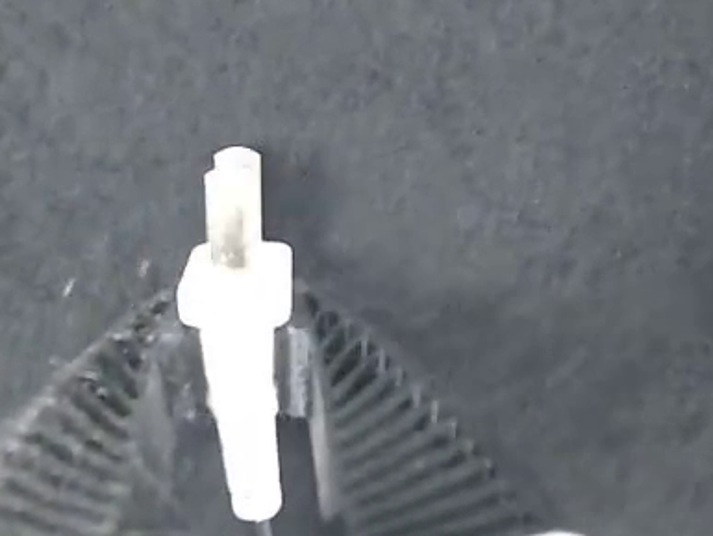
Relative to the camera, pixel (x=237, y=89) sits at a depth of 11.6 centimetres.
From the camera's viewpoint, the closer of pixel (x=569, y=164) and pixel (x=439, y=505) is pixel (x=439, y=505).
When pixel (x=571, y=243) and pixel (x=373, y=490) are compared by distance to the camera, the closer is pixel (x=373, y=490).
